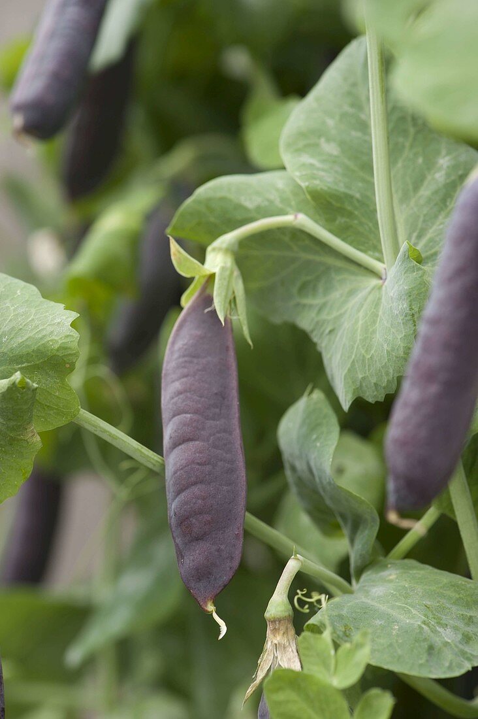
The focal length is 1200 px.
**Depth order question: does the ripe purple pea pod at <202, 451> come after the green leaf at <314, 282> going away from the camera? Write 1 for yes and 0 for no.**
0

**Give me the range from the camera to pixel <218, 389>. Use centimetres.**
25.8 cm

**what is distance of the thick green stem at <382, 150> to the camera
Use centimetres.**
27.0 cm

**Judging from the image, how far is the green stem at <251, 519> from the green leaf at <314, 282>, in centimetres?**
6.6 cm

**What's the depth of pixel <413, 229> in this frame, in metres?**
0.289 m

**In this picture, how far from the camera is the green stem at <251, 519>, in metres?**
0.270 m

